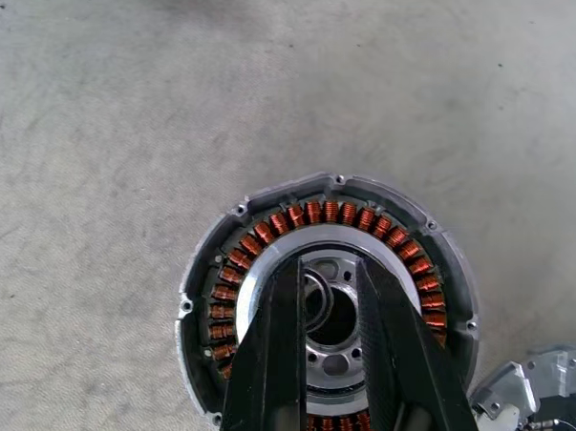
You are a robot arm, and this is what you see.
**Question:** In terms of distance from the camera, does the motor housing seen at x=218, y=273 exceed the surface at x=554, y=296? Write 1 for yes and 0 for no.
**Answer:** 0

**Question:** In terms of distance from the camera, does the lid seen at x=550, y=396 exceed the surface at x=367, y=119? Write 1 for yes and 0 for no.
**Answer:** 0

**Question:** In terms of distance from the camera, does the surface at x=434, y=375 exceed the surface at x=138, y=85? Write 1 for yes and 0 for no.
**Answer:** 0

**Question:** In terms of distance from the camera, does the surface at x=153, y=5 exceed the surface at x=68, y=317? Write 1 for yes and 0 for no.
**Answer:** 1

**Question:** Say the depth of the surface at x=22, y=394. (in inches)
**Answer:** I'd say 5.3 inches.

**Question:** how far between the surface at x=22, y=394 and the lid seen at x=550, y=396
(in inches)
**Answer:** I get 7.2 inches.

